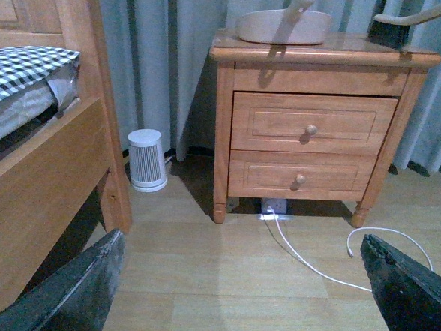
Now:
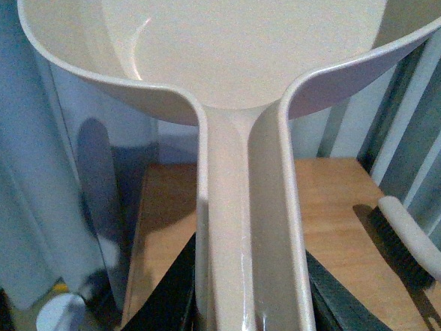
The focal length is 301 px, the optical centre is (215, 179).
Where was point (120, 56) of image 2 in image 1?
out of view
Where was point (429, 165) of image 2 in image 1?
out of view
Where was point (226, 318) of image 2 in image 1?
out of view
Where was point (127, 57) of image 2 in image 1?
out of view
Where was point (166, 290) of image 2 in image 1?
on the gripper
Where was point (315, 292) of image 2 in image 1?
on the gripper
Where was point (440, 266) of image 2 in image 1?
out of view
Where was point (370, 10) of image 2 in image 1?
out of view
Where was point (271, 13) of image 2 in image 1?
out of view
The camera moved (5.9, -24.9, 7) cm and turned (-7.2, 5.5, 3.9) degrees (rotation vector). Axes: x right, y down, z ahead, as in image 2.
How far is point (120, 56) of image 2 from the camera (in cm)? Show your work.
In image 1: out of view, so can't triangulate
Estimated depth ≈ 19.0 cm
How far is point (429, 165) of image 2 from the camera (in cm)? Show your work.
In image 1: out of view, so can't triangulate
Estimated depth ≈ 66.3 cm
